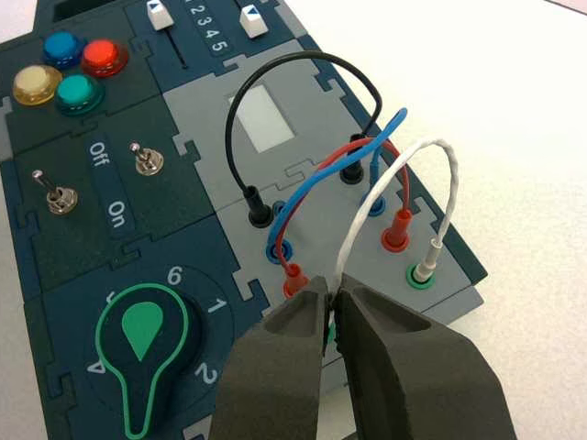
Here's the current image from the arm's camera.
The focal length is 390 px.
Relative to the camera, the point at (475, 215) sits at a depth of 0.296 metres.
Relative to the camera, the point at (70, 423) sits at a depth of 0.179 metres.
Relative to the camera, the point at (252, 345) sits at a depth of 0.083 metres.
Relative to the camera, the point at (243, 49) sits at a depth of 0.268 metres.
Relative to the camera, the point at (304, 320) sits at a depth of 0.096 metres.
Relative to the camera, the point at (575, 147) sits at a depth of 0.313 metres.
